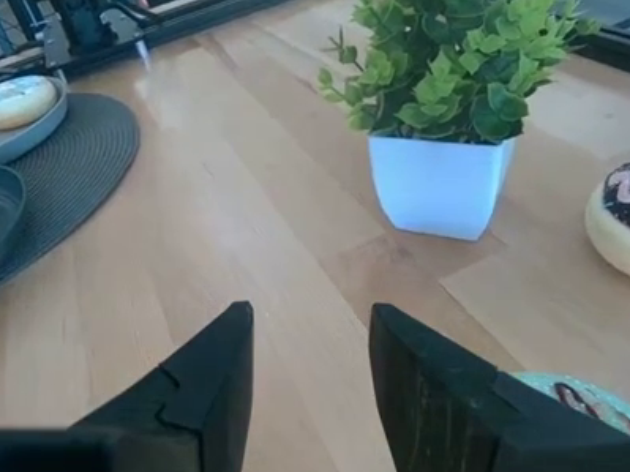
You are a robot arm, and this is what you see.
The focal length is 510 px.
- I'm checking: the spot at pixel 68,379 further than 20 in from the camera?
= No.
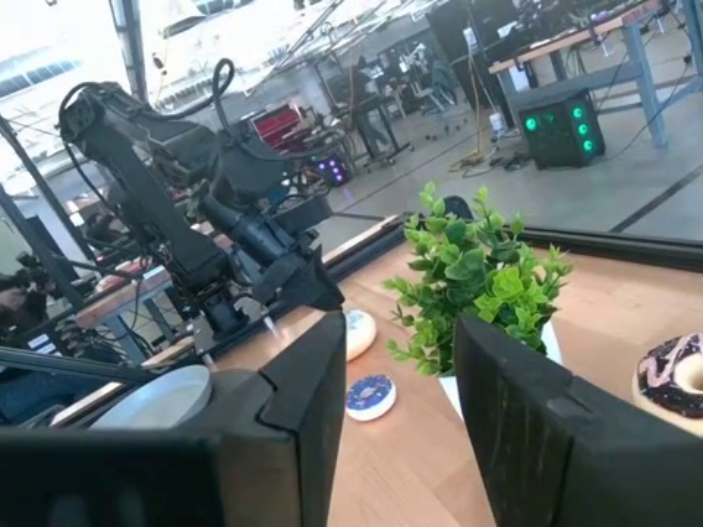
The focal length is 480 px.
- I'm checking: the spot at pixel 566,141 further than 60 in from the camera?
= Yes.
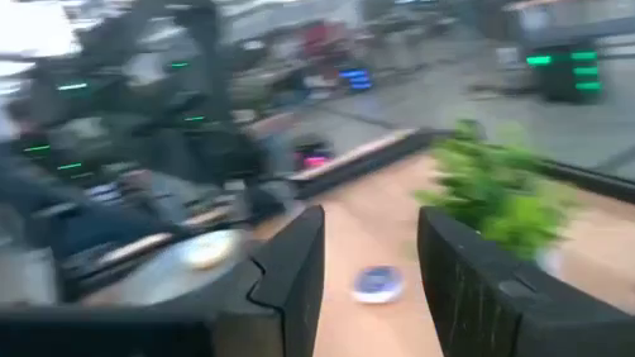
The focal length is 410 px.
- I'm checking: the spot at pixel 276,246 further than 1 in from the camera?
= Yes.
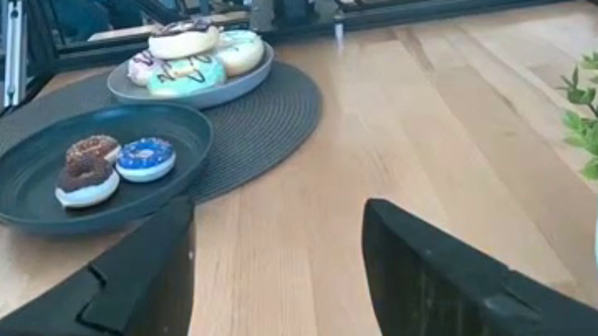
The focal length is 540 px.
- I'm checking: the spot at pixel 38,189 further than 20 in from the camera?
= No.
